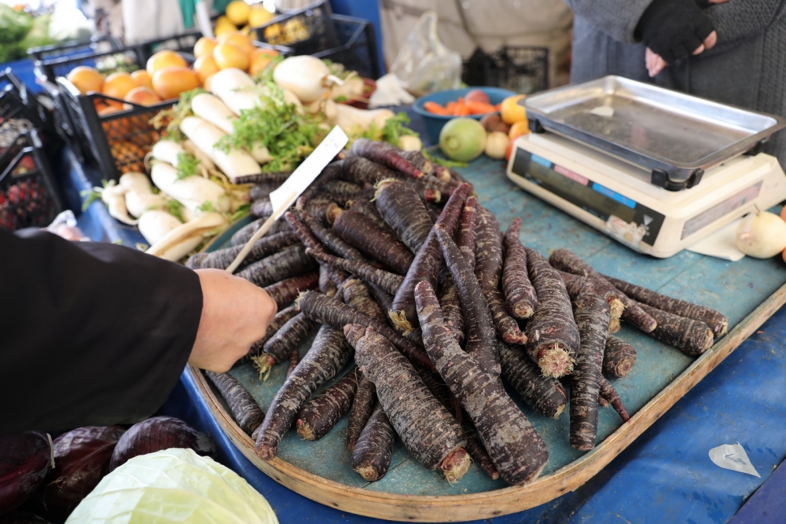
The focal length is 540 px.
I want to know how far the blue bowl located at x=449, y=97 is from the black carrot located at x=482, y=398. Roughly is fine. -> 968mm
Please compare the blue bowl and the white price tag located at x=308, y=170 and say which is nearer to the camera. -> The white price tag
